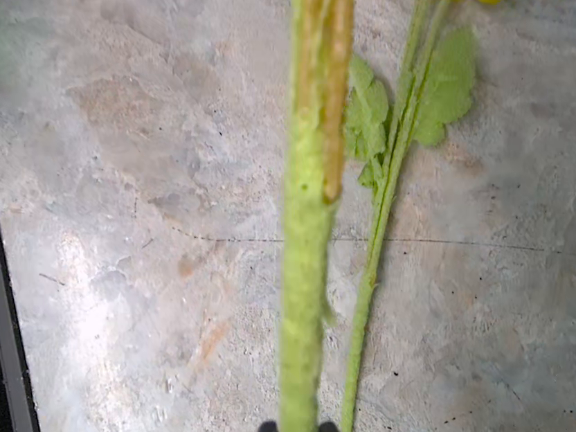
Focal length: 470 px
Which has the larger distance to the camera, point <307, 230> or point <488, 168>? point <488, 168>
how about point <416, 407>, is it farther than 55 centimeters from the camera
(Y/N) N
Quick one: depth of point <421, 246>, in centimeters? 28.0 centimeters
Point <248, 47> is how far from the camera, in centimeters? 30.7 centimeters
Camera distance of point <102, 376>, in centimeters? 25.8 centimeters
